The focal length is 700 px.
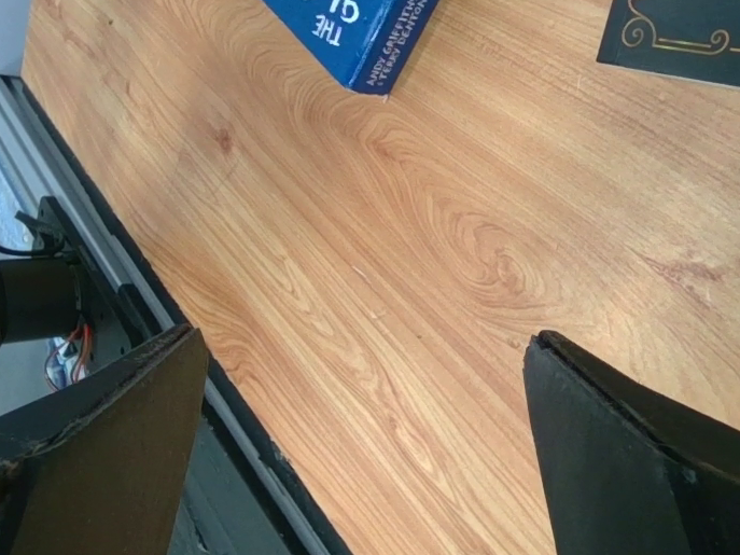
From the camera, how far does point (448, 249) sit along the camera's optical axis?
0.276 m

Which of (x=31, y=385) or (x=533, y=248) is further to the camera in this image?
(x=31, y=385)

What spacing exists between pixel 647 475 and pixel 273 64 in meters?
0.309

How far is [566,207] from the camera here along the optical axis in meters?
0.237

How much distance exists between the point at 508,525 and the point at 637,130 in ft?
0.494

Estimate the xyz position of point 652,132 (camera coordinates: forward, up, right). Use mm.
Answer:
(213, 45, 87)

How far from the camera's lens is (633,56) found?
0.674 feet

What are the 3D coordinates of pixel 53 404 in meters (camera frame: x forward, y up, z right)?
(0.101, -0.019, -0.046)

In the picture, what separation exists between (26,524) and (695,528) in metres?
0.072

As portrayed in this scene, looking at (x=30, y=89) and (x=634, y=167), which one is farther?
(x=30, y=89)

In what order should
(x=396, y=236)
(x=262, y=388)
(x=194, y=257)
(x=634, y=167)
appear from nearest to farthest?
(x=634, y=167), (x=396, y=236), (x=262, y=388), (x=194, y=257)

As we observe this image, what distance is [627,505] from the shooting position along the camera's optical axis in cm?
9.2

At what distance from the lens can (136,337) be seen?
0.478 m

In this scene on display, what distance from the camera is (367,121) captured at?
30.5 cm

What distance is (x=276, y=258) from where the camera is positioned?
362mm

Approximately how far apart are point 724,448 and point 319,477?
11.26 inches

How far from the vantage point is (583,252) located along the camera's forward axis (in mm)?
234

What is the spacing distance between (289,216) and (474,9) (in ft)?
0.463

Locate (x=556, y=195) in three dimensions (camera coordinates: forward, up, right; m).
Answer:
(0.239, 0.028, 0.064)

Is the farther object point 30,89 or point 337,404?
point 30,89

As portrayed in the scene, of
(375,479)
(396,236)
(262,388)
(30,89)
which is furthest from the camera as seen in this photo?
(30,89)

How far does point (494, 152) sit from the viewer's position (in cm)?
25.6

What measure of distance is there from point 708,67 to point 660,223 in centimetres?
4.8
